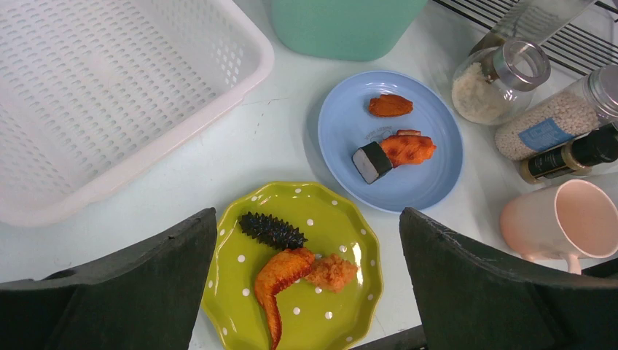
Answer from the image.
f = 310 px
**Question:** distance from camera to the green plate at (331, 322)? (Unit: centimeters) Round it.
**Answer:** 33 centimeters

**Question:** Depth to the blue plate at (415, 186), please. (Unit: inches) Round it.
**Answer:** 16 inches

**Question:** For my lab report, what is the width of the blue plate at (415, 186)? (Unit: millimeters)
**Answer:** 197 millimeters

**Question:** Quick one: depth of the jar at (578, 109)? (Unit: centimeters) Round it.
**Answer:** 35 centimeters

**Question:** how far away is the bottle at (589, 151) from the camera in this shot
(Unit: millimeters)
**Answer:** 368 millimeters

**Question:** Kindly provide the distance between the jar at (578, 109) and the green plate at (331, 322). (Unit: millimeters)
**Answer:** 365 millimeters

